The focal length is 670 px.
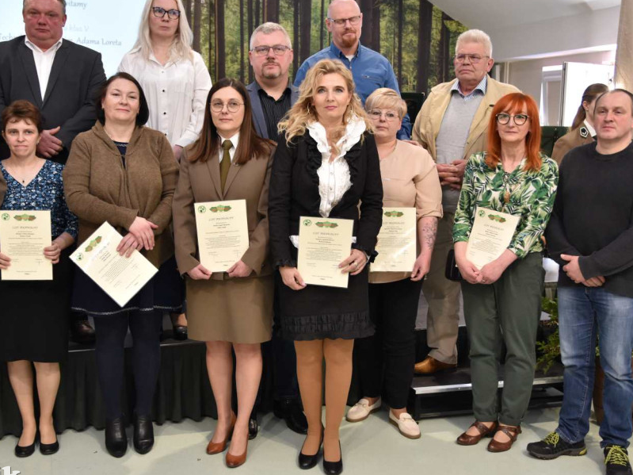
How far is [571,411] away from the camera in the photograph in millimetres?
3016

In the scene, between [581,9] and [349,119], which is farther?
[581,9]

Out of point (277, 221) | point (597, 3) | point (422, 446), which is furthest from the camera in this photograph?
point (597, 3)

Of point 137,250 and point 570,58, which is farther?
point 570,58

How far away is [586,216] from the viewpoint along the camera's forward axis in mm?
2780

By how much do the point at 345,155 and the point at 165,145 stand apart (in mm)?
798

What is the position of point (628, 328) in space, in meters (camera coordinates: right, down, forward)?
(1.27, 0.37, 2.80)

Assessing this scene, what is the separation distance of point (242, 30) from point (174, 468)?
6.64 m

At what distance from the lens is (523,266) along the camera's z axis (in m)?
2.90

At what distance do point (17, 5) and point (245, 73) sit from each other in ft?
9.23

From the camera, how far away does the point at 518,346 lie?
2992 mm

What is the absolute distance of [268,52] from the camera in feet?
10.3

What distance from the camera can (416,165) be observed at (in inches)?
116

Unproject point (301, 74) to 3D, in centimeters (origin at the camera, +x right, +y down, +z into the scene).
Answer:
(-8, -87, 358)

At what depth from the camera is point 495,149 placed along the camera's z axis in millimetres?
2870

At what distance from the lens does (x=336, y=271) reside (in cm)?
260

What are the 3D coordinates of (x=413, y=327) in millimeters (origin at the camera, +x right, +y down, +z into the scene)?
(447, 416, 3119)

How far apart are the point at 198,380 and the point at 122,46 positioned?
497cm

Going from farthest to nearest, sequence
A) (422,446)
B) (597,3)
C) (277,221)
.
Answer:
(597,3) > (422,446) > (277,221)

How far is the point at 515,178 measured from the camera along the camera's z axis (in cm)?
283

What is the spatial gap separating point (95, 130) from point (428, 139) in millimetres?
1651

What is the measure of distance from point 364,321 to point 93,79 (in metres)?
1.80

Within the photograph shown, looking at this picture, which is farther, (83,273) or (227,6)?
(227,6)
